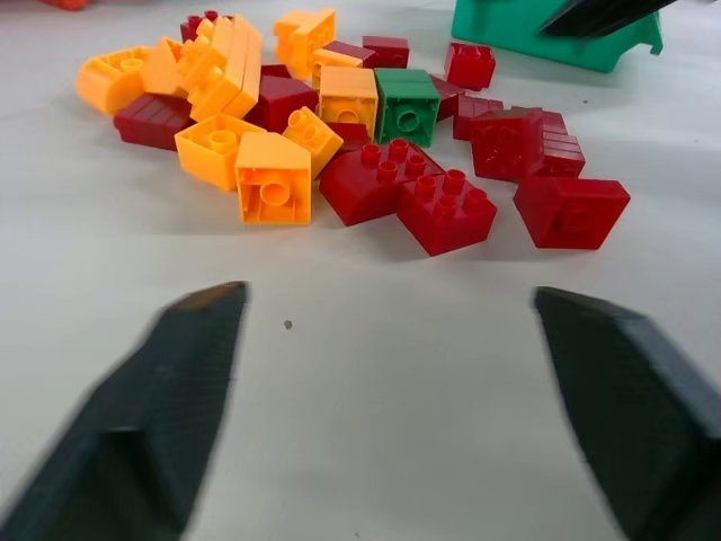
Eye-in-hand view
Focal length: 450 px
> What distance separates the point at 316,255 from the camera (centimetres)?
19.6 centimetres
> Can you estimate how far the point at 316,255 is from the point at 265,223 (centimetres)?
3.0 centimetres
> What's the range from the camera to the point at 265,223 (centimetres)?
20.6 centimetres
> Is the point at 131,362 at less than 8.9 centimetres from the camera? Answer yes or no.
yes
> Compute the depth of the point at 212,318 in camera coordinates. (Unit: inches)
3.1 inches
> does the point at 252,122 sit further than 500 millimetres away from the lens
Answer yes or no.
no
